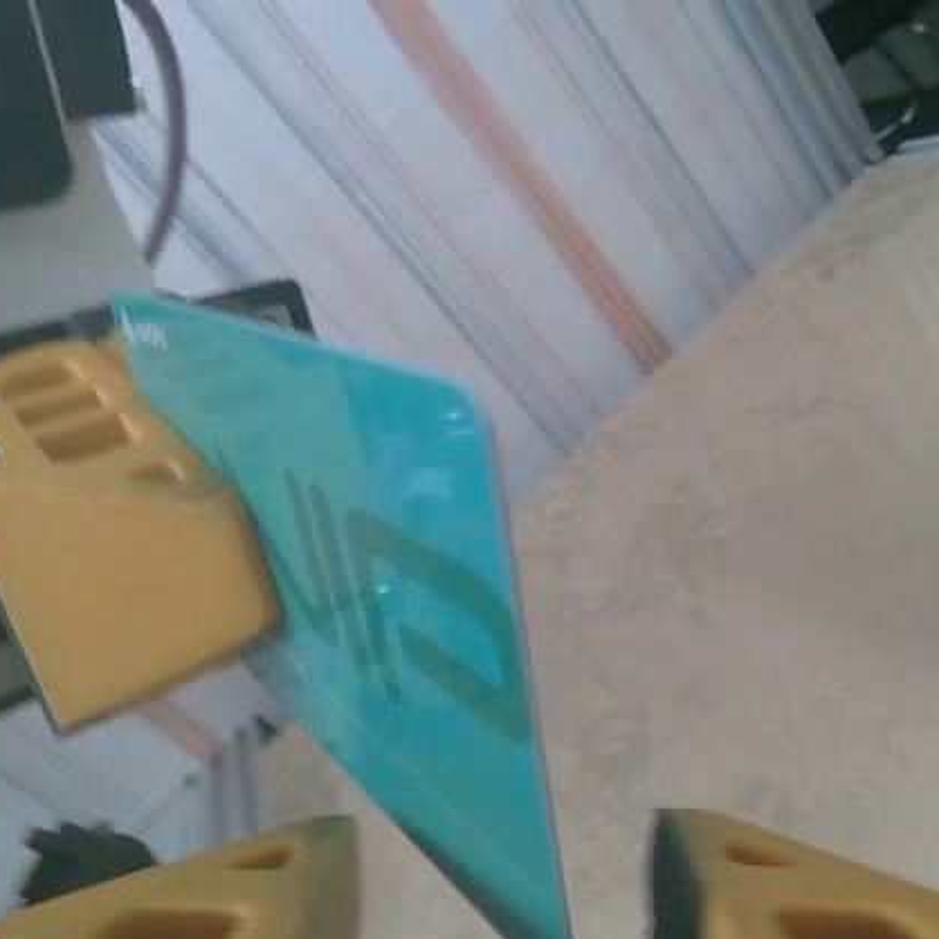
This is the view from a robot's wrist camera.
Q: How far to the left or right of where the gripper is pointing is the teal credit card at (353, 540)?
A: About 13 mm to the left, I think.
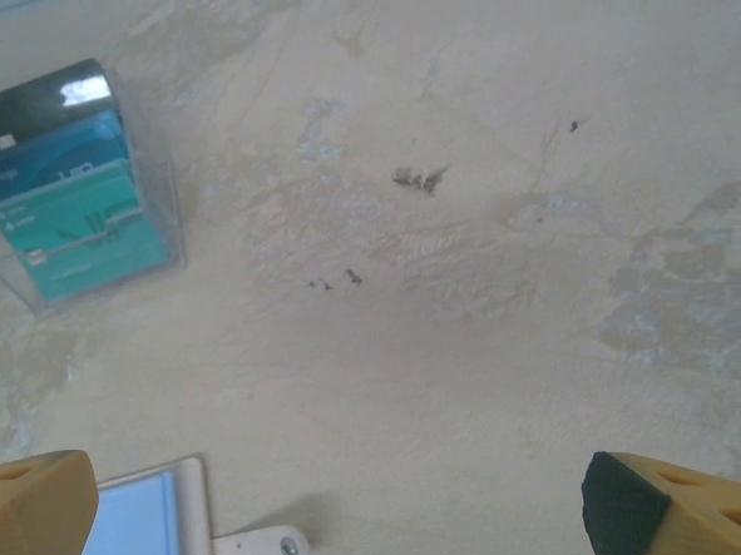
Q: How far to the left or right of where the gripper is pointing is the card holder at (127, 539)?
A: About 109 mm to the left, I think.
